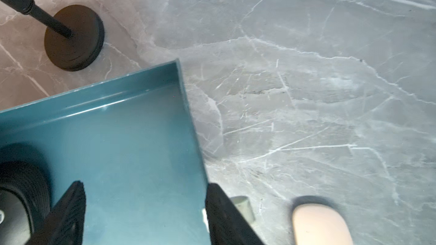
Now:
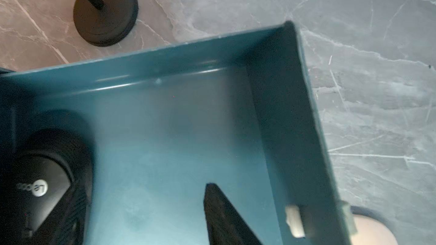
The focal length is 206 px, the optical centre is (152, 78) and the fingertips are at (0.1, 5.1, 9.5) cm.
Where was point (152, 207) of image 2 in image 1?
[108, 220]
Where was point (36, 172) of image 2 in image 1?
out of view
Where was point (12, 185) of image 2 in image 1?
out of view
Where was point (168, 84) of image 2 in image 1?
[117, 108]
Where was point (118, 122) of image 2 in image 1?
[72, 148]
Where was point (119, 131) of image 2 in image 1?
[74, 156]
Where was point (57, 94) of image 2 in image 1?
[15, 128]
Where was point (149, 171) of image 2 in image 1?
[103, 190]
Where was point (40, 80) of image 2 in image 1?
out of view
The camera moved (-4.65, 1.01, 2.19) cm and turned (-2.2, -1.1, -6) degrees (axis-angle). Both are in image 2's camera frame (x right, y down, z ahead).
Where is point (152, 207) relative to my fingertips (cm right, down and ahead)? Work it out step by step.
Match in image 1: (108, 220)
Lens distortion: small
Corrected for the turn = (108, 220) rotated by (2.2, 1.1, 6) degrees = (99, 203)
Disparity in x = 99 − 152 = -53 px
Pixels from centre = 99 − 152 = -53 px
Depth = (focal length × move right − pixels from centre × move ahead) ÷ disparity = (206 × (-4.65) − (-53) × 2.19) ÷ (-53) = (-957.9 − (-116.07)) ÷ (-53) = -841.83 ÷ (-53) = 15.9 cm
Right of the camera ≈ 0.0 cm
Down from the camera ≈ 9.3 cm
Offset = (right, down, depth) − fingertips = (0.0, 9.3, 15.9) − (0.1, 5.1, 9.5) = (-0.1, 4.2, 6.4) cm
If I closed now, would that point be between the fingertips? no
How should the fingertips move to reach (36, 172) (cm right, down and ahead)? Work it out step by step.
Match in image 1: out of view, so can't triangulate
Depth by eye ≈ 13.3 cm
Right of the camera ≈ -7.5 cm
Down from the camera ≈ 5.6 cm
Offset = (right, down, depth) − fingertips = (-7.5, 5.6, 13.3) − (0.1, 5.1, 9.5) = (-7.6, 0.5, 3.8) cm
If I closed now, would that point be between the fingertips? no
